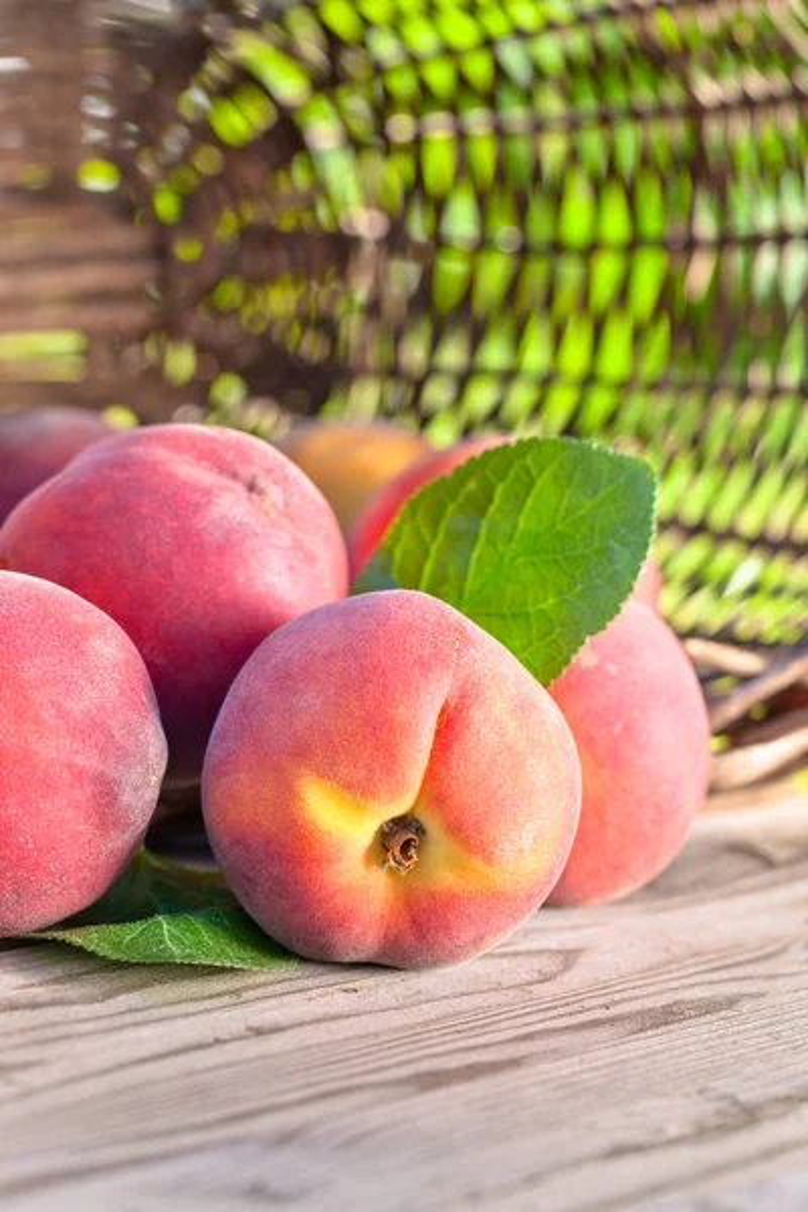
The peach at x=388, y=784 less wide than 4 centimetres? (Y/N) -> N.
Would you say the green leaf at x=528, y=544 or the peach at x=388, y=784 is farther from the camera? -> green leaf
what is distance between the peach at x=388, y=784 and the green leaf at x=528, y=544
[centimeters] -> 8.6
